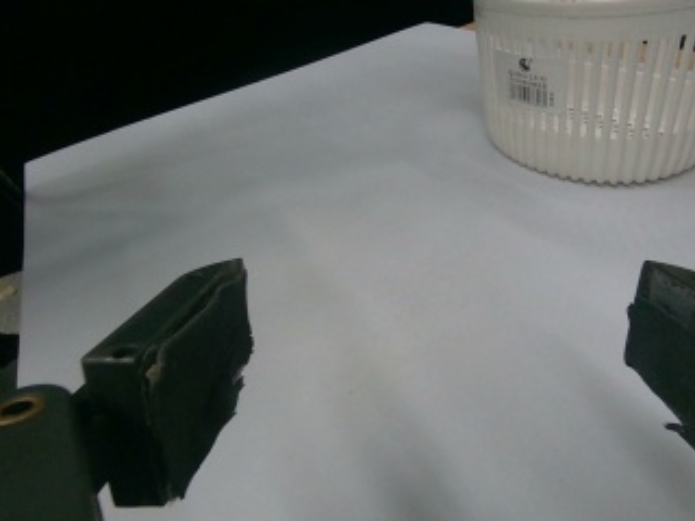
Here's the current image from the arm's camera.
### Tell me the width of the barcode label @ 531,77 in the real world. I need it in cm. Just the number.
2.6

